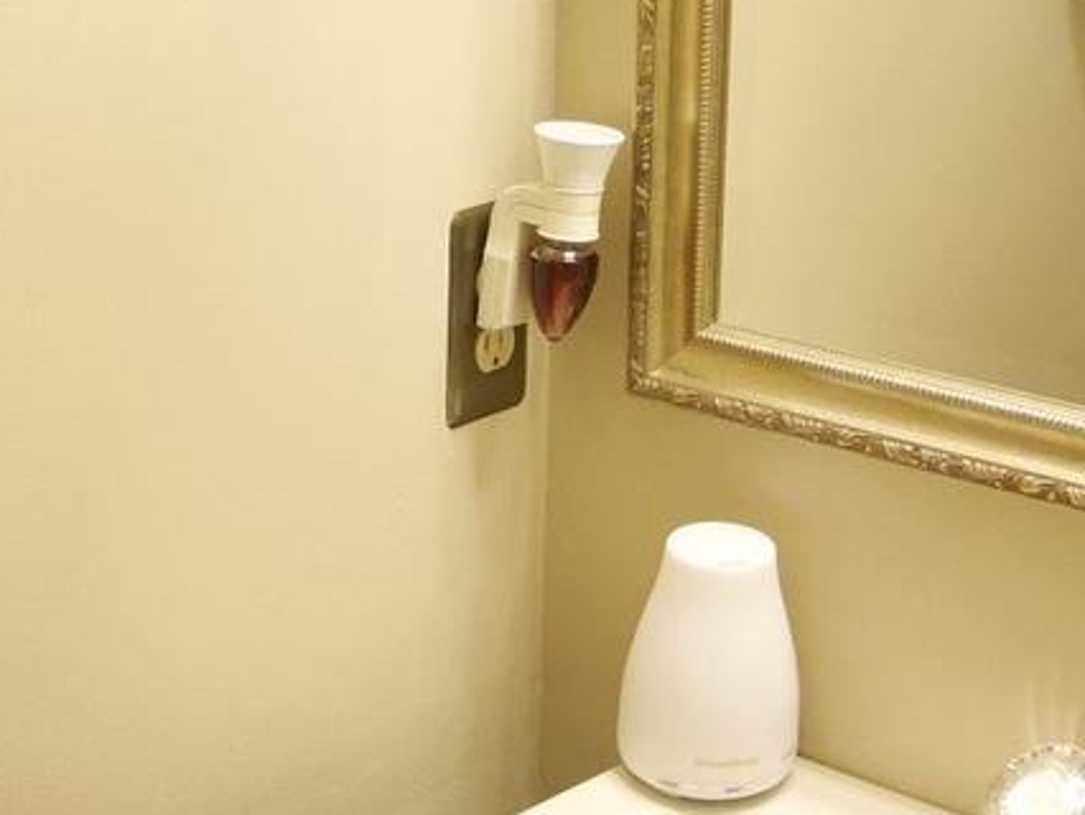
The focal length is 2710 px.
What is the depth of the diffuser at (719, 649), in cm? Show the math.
Edges: (708, 521), (708, 810)
True span ≈ 15.5 cm
Span in pixels = 810 - 521 = 289 px
Depth = focal length × true span / span in pixels = 2710 × 15.5 / 289 = 145.3 cm
